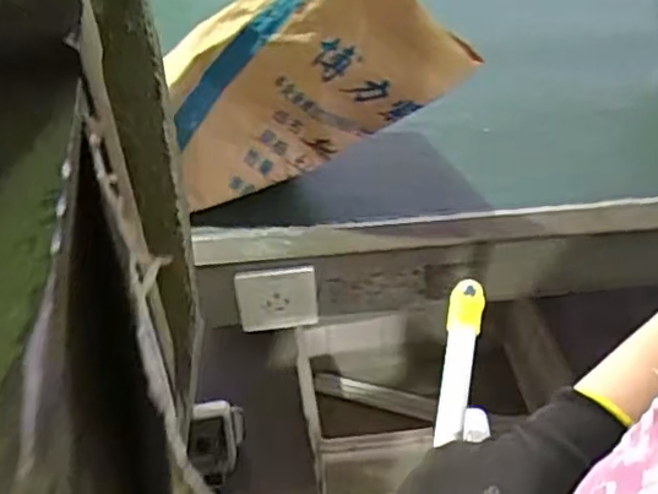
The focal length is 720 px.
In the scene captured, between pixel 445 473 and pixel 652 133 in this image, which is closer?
pixel 445 473

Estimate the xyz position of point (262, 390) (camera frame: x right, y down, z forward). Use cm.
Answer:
(-15.5, 33.8, 173.0)

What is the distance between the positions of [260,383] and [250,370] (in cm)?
4.2

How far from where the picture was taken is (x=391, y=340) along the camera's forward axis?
177.2cm

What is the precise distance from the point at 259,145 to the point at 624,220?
1.465 ft

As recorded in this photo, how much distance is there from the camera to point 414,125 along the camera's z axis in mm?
1017

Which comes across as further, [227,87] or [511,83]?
[511,83]

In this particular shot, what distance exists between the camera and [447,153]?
1.064m

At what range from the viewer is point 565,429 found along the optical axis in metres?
0.378

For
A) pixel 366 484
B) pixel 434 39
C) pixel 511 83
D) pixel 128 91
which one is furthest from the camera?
pixel 366 484

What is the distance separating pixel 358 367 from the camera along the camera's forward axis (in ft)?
5.951

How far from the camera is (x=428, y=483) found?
0.368 metres

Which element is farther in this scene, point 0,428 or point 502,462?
point 502,462

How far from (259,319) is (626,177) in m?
0.646

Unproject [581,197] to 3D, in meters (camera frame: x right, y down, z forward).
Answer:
(0.403, -0.078, 1.137)

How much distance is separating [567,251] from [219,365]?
1.033 metres

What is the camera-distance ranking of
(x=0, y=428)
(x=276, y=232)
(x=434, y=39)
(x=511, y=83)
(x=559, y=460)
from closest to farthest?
(x=0, y=428)
(x=559, y=460)
(x=434, y=39)
(x=276, y=232)
(x=511, y=83)

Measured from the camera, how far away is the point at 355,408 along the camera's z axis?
5.712 ft

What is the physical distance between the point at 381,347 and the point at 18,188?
1714 millimetres

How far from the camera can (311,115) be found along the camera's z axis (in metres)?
0.849

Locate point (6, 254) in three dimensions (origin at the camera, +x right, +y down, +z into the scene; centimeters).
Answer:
(-4.1, 0.1, 9.4)

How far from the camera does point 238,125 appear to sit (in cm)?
84.5

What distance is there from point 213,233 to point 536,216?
0.385 meters
